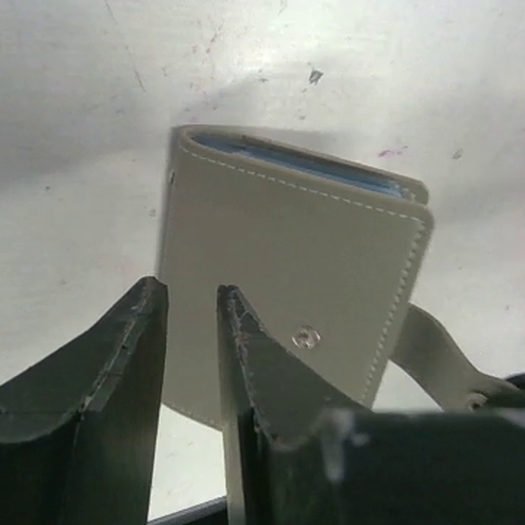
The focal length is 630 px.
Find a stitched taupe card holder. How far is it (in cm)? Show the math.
Location: (292, 223)
Opposite edges: (159, 272), (411, 289)
Span in the image = sqrt((411 - 159)**2 + (289 - 272)**2) = 253 px
True span ~ 7.8 cm
Distance = focal length * true span / span in the image = 630 * 7.8 / 253 = 19.4 cm
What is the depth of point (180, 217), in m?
0.192
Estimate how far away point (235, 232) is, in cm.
18.6
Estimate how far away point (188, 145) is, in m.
0.184
